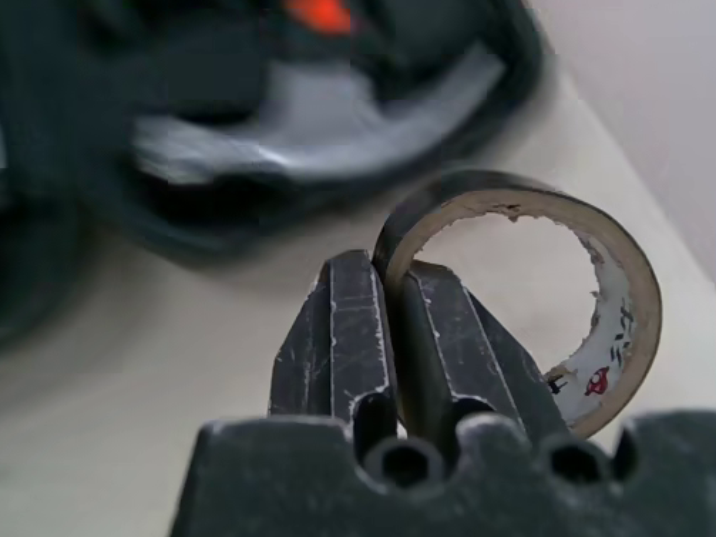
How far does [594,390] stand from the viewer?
10.0 cm

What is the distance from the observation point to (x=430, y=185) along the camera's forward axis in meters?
0.11

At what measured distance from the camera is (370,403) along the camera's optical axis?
0.209 feet

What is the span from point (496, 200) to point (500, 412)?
0.139ft

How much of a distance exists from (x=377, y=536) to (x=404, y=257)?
0.05 m

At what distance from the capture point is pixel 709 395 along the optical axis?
172mm

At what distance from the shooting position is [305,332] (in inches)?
3.12

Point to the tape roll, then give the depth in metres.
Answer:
[607, 289], 0.109 metres

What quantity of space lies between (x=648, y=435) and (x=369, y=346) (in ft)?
0.10

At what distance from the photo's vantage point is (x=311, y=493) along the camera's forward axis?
0.175ft

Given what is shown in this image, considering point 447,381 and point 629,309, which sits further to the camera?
point 629,309

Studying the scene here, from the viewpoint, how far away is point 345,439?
59mm

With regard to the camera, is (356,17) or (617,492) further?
(356,17)

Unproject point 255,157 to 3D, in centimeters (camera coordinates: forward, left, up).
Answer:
(15.4, 2.8, 3.1)

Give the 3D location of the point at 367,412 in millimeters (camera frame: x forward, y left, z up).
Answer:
(64, -1, -16)

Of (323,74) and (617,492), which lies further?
(323,74)

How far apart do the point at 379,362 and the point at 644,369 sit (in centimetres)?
6.1

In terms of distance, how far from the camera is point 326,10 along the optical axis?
16.9 cm
